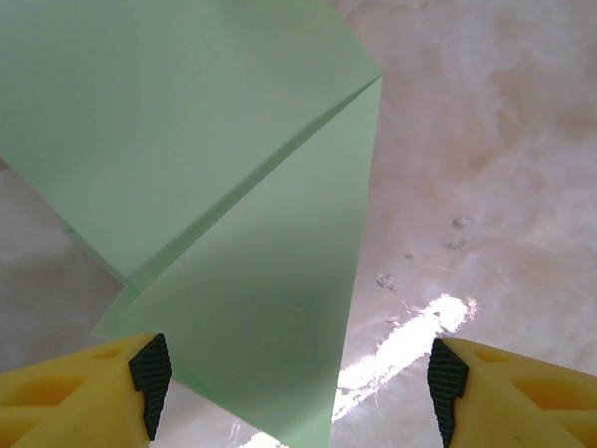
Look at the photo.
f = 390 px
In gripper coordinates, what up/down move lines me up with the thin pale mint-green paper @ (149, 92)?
up by 5.4 centimetres

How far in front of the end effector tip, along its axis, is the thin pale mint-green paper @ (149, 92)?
~4.3 centimetres

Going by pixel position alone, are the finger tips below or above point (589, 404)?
above

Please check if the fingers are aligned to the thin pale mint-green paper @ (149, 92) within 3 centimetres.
no

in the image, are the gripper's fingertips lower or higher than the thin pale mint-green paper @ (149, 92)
lower

